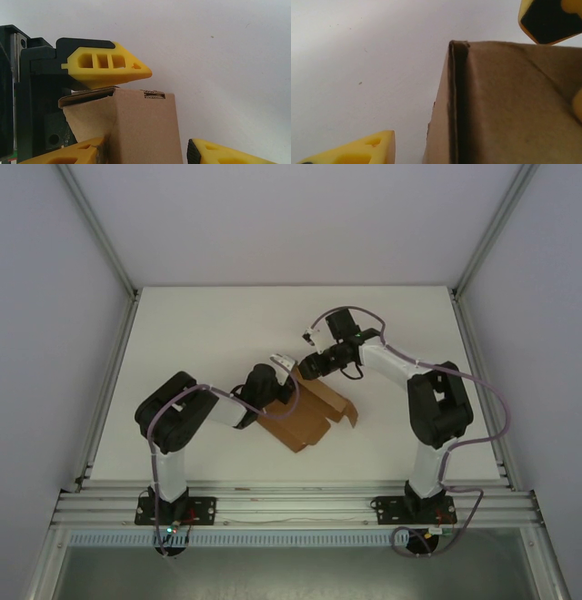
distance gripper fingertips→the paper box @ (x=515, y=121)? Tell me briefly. Approximately 1.8 inches.
